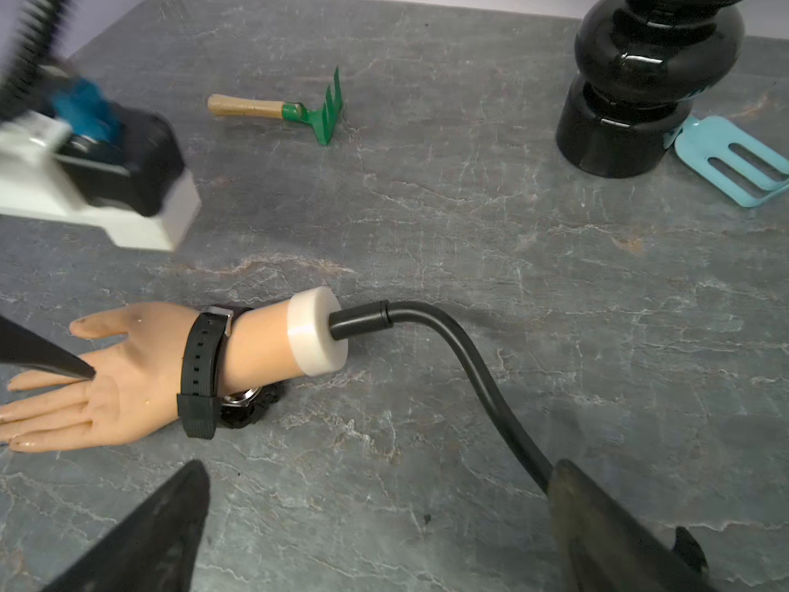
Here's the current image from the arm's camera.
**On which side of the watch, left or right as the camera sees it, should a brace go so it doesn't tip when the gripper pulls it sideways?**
right

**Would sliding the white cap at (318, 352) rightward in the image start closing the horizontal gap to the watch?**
no

